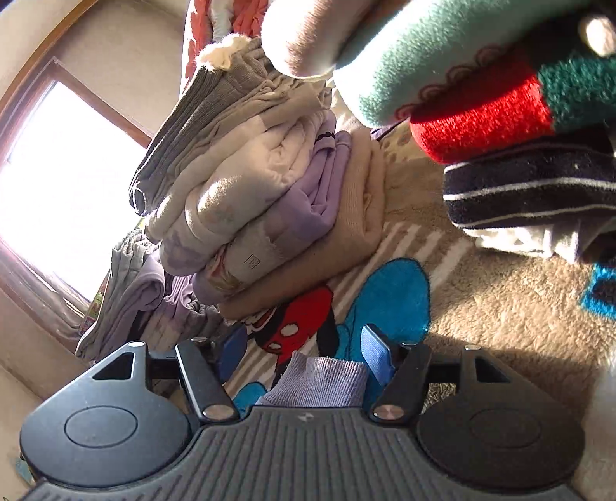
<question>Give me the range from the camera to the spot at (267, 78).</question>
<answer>The depth is 20.9 centimeters.</answer>
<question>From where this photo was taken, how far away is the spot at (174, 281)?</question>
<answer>It's roughly 37.9 centimeters from the lens.</answer>
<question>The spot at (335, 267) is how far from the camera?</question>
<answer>21.9 centimeters, roughly.</answer>
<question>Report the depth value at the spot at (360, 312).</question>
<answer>It's roughly 18.6 centimeters from the lens.</answer>
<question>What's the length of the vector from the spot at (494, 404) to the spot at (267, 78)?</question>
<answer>25.1 centimeters or so.</answer>
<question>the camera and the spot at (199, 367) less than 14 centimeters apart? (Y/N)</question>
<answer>Y</answer>
